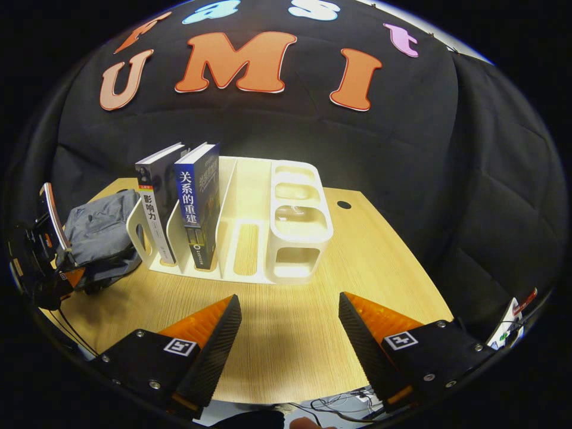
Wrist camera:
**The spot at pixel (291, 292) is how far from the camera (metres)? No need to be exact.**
around 0.32 m

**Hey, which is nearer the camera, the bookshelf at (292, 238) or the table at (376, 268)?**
the bookshelf

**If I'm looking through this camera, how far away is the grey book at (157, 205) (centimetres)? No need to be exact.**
around 25 cm

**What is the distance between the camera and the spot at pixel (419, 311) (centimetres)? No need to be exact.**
around 28 cm

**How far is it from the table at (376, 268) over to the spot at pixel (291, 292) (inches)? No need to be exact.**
around 8 in

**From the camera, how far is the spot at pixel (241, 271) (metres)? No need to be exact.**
around 0.35 m

